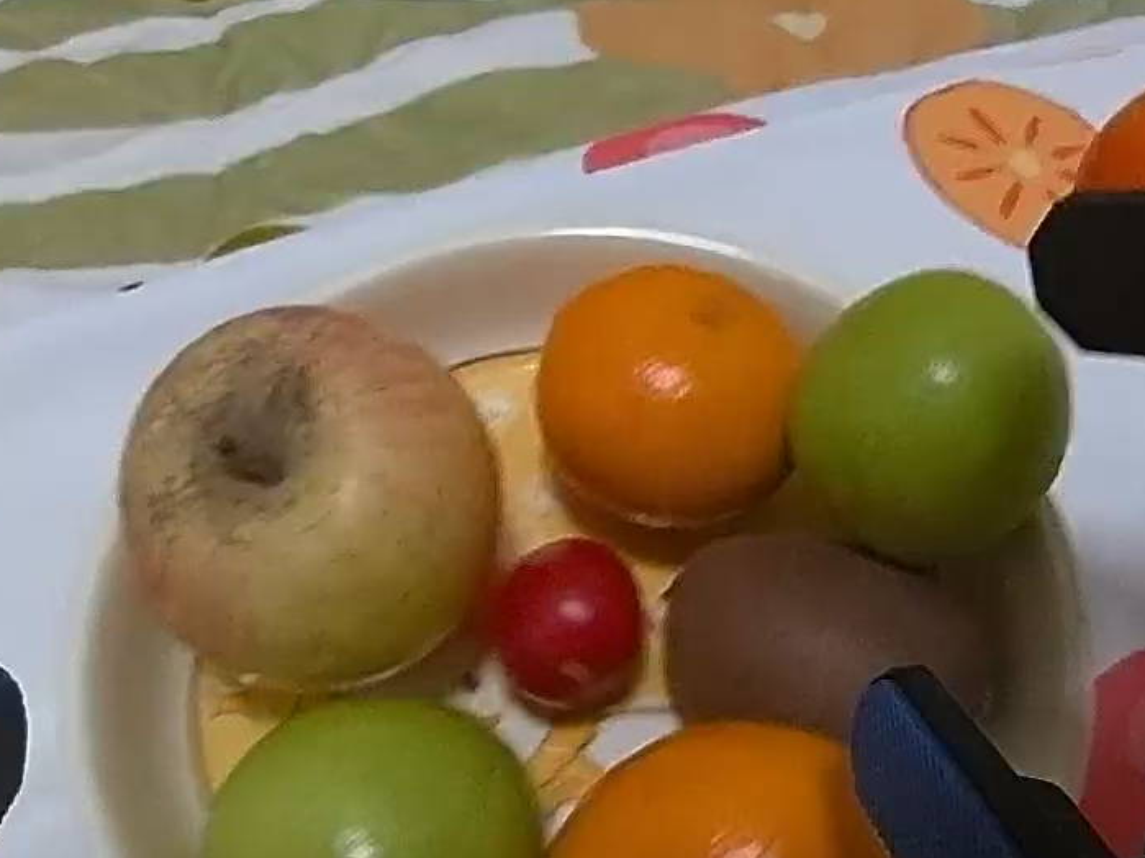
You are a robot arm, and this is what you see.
Prompt: Which way would you flick the kiwi, left or right from the camera's view, to shrink its gap to the small red tomato at (569, 623)?
Response: Left

Prompt: If the kiwi were pulled directly toward the small red tomato at (569, 623), would it move to the left or right in the image?
Response: Left

